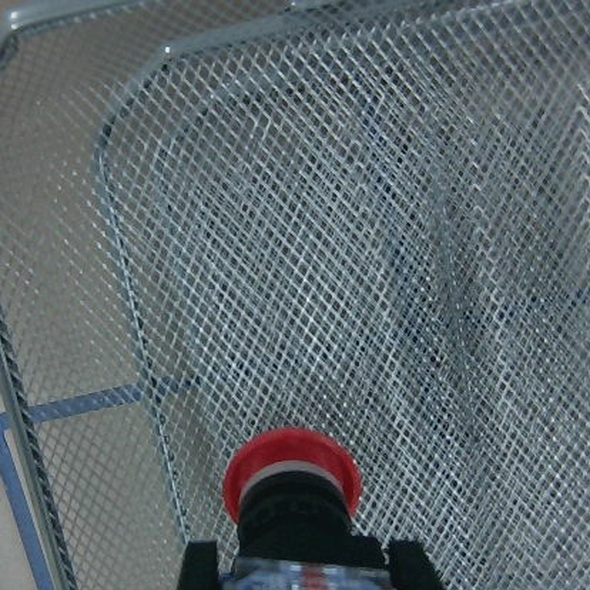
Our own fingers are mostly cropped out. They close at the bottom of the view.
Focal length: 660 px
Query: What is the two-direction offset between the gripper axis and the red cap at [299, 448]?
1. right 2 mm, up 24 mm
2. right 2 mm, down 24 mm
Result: 1.
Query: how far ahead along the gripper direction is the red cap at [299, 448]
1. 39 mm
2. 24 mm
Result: 1.
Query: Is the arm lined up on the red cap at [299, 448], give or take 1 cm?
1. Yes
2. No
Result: 2.
